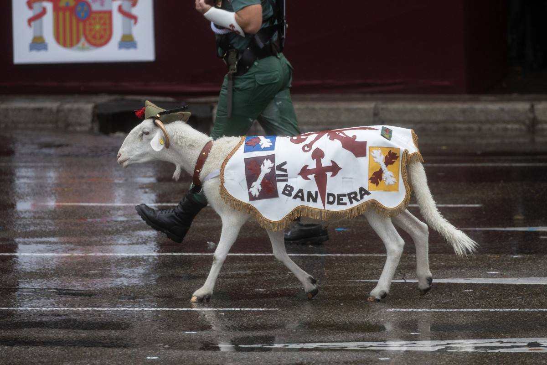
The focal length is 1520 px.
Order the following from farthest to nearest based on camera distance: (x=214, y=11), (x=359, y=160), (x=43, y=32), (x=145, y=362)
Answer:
(x=43, y=32) → (x=214, y=11) → (x=359, y=160) → (x=145, y=362)

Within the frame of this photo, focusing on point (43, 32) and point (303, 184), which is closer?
point (303, 184)

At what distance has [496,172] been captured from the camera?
18.9 m

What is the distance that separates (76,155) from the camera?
22.6 metres

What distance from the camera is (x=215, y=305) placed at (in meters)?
9.77

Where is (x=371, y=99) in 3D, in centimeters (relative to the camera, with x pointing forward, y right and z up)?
(2900, 187, 157)

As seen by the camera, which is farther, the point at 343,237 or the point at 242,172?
the point at 343,237

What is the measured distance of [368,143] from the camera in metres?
9.55

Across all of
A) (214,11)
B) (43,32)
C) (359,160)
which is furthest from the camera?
(43,32)

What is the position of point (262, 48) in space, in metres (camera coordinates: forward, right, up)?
(12.04, -0.08, 1.06)

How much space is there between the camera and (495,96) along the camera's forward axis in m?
29.2

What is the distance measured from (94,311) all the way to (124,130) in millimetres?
18326

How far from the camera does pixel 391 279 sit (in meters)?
9.96

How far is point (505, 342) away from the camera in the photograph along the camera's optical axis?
8.32 metres

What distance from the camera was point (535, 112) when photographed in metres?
25.7

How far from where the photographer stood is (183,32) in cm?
3137

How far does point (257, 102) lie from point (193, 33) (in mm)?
19321

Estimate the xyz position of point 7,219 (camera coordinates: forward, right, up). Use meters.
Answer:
(14.73, -2.57, -0.35)

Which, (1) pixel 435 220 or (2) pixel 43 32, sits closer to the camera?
(1) pixel 435 220

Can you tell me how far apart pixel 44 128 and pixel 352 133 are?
758 inches

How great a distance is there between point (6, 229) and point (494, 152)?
987cm

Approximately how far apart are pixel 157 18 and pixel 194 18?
0.81 m

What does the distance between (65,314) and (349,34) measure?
21.2 metres
